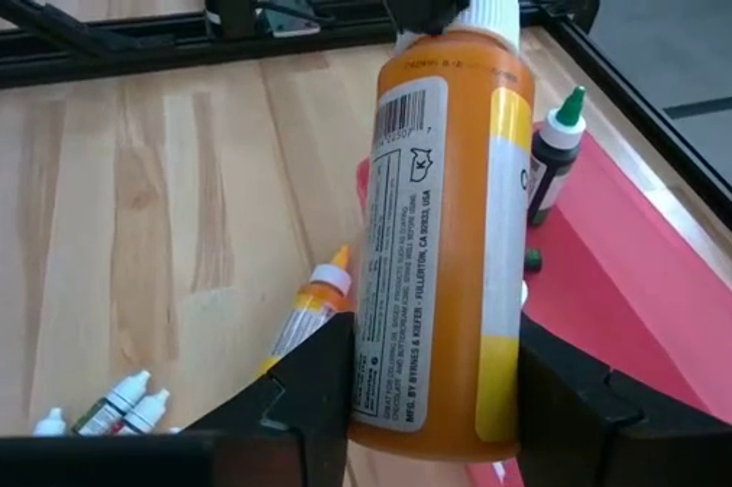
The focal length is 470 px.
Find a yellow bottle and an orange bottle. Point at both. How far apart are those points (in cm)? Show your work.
Yellow bottle: pixel (321, 301), depth ≈ 29.8 cm
Orange bottle: pixel (440, 279), depth ≈ 8.3 cm
Offset across the image ≈ 5.6 cm
Depth offset = 29.8 - 8.3 = 21.5 cm
Total distance = √(offset across the image² + depth offset²) = √(5.6² + 21.5²) = 22.2 cm
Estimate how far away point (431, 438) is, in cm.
7.9
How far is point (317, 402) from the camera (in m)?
0.066
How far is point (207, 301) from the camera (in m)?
0.330
